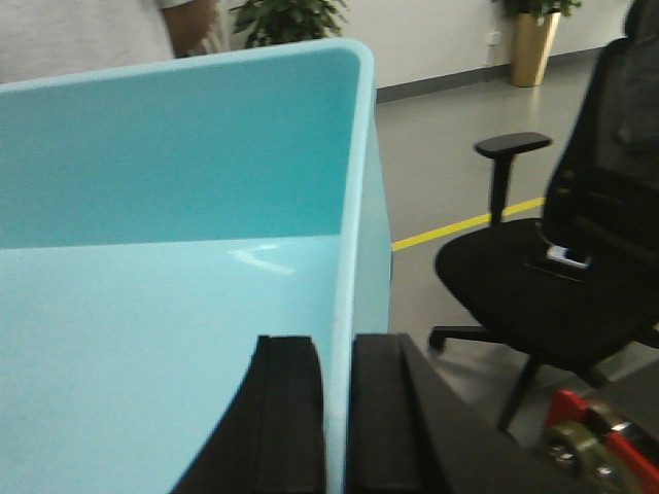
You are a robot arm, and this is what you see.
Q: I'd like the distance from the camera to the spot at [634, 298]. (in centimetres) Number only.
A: 108.0
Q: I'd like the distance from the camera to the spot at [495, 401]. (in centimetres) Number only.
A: 149.0
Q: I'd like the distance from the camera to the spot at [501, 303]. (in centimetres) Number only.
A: 115.6
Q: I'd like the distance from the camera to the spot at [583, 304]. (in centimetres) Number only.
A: 111.9
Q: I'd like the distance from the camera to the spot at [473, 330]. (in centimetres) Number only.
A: 163.0
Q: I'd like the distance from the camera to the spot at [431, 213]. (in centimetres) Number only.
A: 251.8
